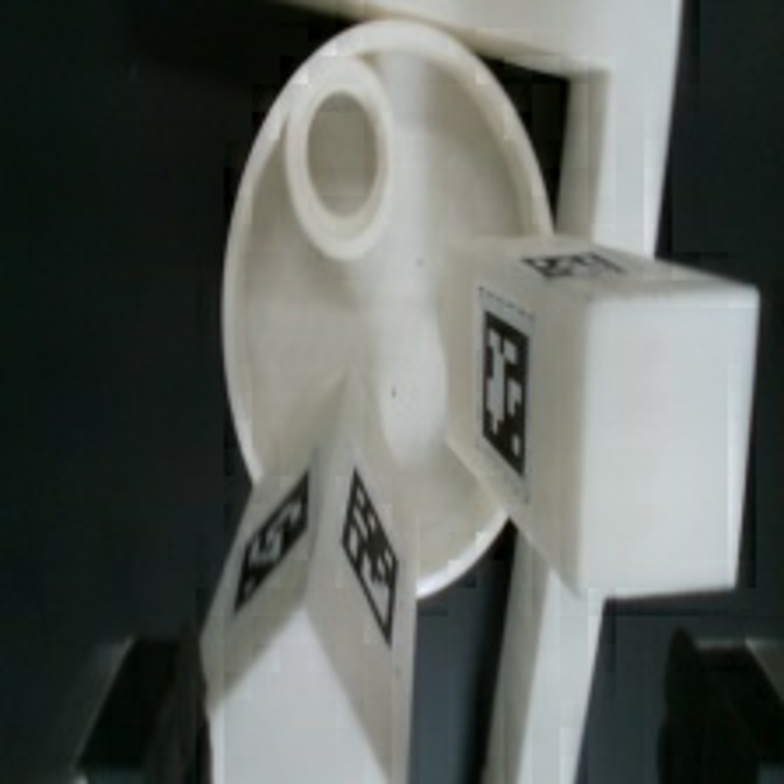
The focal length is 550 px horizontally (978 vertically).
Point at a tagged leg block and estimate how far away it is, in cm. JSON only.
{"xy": [617, 421], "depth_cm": 10.7}
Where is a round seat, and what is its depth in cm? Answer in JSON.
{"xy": [351, 386], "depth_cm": 15.0}
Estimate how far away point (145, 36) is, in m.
0.173
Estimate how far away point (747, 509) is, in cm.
21.9
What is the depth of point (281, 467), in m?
0.155
